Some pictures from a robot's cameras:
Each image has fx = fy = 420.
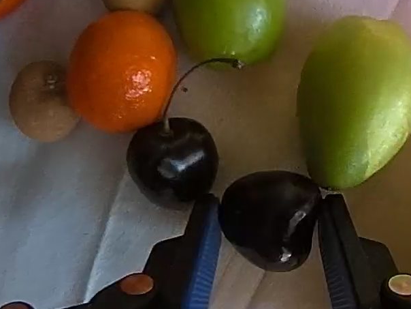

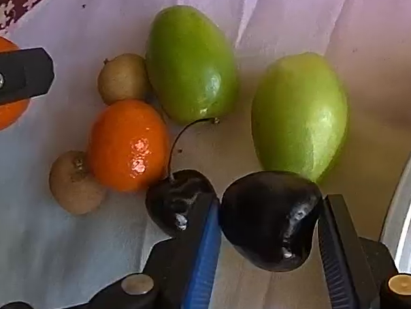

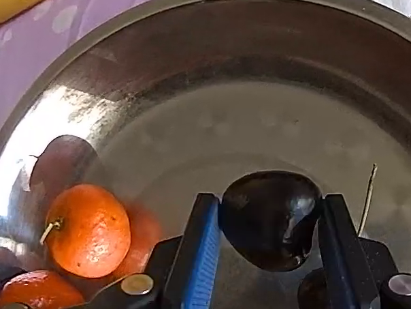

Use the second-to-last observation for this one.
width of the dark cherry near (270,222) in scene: 26 mm
